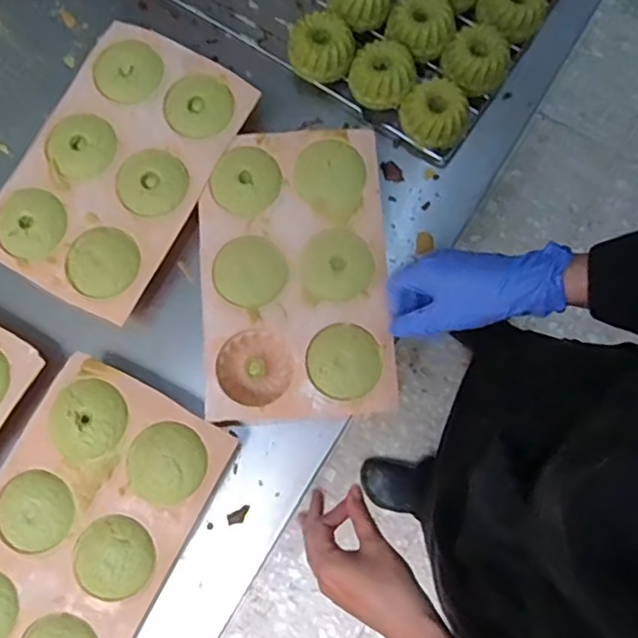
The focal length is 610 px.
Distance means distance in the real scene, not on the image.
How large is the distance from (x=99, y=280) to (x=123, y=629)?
30.5cm

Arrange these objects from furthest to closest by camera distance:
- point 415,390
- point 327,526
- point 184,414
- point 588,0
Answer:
point 415,390, point 588,0, point 184,414, point 327,526

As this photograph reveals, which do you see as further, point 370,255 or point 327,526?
point 370,255

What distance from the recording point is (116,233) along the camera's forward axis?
1.897 feet

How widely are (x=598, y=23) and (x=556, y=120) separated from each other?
23.6 cm

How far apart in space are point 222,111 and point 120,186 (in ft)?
0.408

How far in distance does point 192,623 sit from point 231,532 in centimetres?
8.5

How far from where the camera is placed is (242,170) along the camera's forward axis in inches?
23.04

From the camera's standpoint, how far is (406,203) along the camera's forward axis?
24.43 inches

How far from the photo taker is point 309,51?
59.4cm

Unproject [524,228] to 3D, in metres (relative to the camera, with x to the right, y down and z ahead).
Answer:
(0.466, -0.205, 1.381)

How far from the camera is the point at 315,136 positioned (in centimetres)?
58.9

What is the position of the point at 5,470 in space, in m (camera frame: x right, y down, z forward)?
(-0.278, 0.134, 0.541)

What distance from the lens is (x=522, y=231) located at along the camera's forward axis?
1383mm

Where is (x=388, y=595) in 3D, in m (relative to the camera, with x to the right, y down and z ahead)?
(0.051, 0.205, 0.450)

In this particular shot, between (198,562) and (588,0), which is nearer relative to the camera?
(198,562)

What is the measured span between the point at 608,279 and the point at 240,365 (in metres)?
0.326

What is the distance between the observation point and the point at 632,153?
55.60 inches

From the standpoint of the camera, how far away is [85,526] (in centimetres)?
52.6

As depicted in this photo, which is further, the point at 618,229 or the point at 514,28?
the point at 618,229

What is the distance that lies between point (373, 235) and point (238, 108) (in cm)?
18.6

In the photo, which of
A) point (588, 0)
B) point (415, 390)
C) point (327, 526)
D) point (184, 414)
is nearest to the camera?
point (327, 526)

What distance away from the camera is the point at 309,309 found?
1.870 feet
